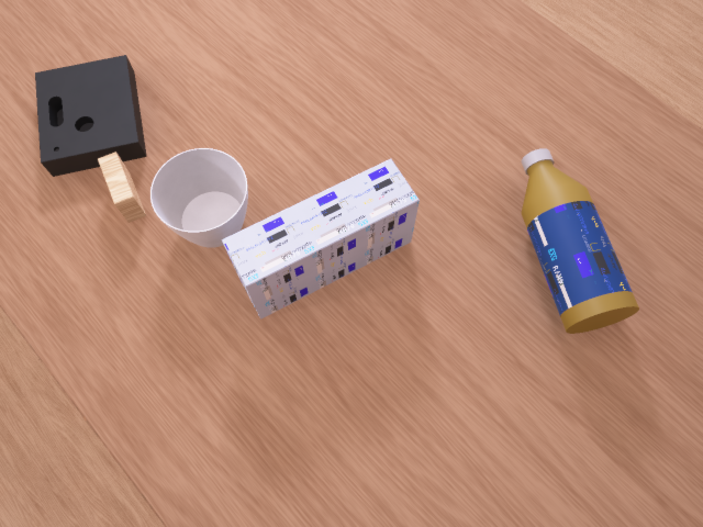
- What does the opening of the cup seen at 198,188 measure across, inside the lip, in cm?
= 9.0
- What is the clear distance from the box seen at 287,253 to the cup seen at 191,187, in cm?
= 2.6
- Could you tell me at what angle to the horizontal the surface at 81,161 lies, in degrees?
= 90
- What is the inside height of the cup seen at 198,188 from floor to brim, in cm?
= 6.1
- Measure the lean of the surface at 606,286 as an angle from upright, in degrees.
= 90
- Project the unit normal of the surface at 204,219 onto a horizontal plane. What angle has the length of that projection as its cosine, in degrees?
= 90
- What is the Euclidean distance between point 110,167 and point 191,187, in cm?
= 8.2
